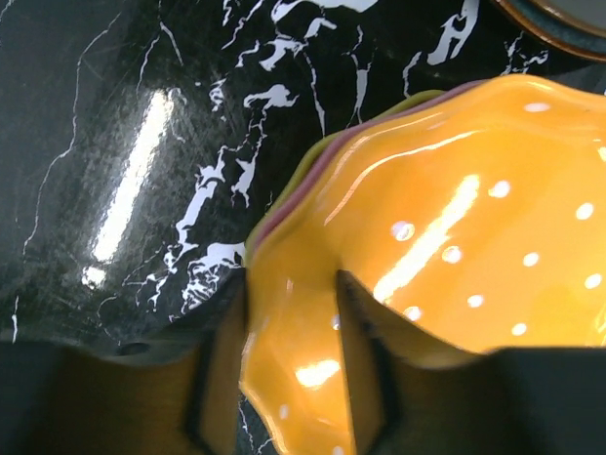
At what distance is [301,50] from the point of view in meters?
0.167

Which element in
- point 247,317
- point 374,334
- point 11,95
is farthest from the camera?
point 11,95

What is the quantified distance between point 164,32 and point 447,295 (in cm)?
16.0

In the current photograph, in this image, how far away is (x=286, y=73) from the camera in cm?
16.8

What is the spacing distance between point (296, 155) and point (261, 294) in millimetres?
73

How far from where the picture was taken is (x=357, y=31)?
0.168 meters

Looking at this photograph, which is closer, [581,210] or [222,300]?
[222,300]

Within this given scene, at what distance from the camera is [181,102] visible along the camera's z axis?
0.541 feet

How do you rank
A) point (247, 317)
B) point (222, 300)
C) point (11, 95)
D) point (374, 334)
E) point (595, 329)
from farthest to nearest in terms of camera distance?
point (595, 329), point (11, 95), point (247, 317), point (222, 300), point (374, 334)

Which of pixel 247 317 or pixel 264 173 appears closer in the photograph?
pixel 247 317

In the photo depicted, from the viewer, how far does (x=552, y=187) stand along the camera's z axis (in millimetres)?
146

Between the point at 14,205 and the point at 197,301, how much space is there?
9.2 centimetres

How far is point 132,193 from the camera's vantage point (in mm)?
172

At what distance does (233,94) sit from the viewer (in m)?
0.167

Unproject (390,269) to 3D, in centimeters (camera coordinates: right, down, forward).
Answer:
(3.5, 1.7, 15.1)

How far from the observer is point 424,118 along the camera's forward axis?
125 millimetres

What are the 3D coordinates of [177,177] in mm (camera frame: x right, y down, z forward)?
(-57, -23, 173)

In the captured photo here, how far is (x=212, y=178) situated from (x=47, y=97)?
2.91 inches

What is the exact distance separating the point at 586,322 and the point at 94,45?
0.246 meters

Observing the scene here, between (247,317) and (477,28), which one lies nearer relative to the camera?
(247,317)

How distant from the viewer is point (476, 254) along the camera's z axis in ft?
0.506

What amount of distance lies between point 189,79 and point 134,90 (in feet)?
0.078

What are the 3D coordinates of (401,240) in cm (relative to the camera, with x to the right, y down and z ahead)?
(3.8, 0.5, 14.7)
